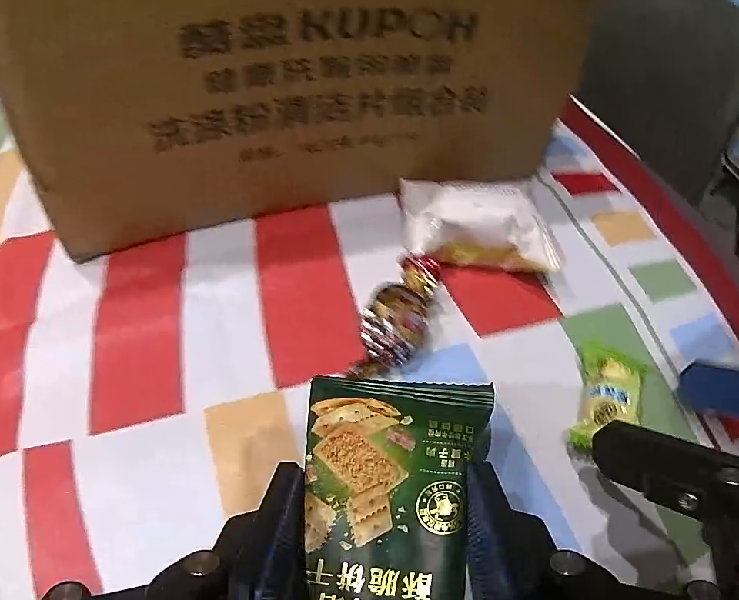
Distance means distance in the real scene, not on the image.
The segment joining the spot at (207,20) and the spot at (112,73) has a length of 0.03m.
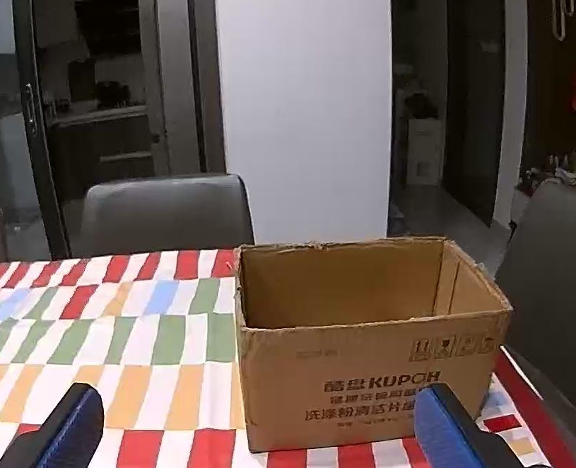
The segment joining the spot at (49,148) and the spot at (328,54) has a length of 1.14m.
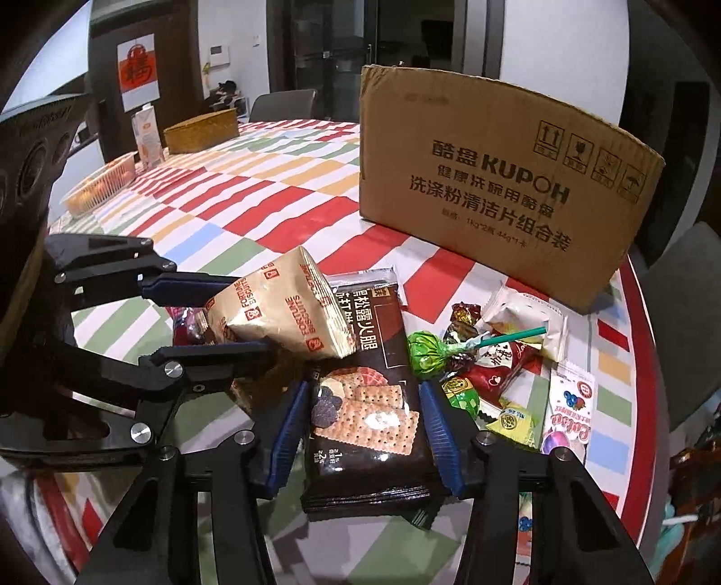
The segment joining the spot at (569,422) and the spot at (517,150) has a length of 0.17m.
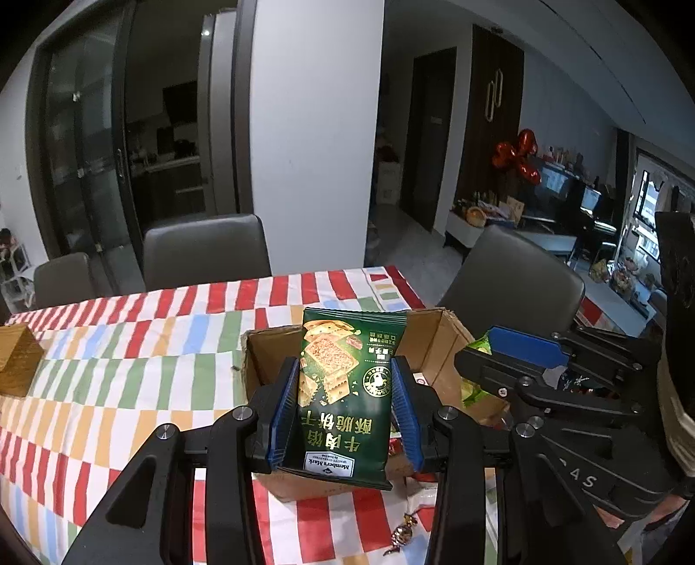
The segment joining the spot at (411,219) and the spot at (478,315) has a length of 2.59m.
